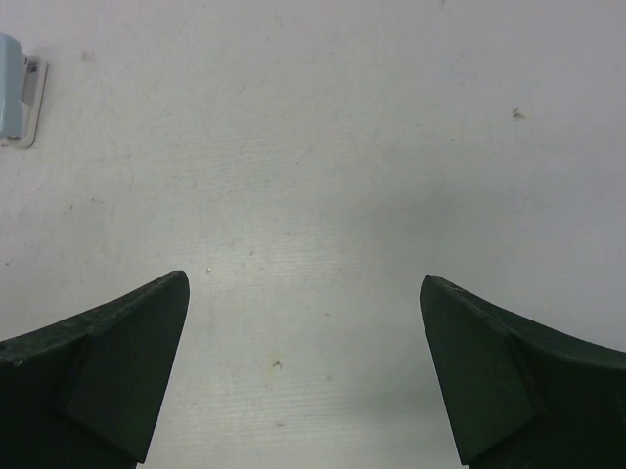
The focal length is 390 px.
Of point x=339, y=191 and point x=21, y=432, the one farther from the camera is point x=339, y=191.
Point x=511, y=298 appears at a camera distance of 12.7 inches.
The vector from point x=511, y=298 to point x=21, y=432 has a length of 13.3 inches.
Point x=210, y=115 sits 15.3 inches from the camera.
Point x=292, y=419 appears at a camera distance of 12.8 inches.
The Euclidean distance from point x=292, y=419 to point x=76, y=41 measures 18.1 inches.
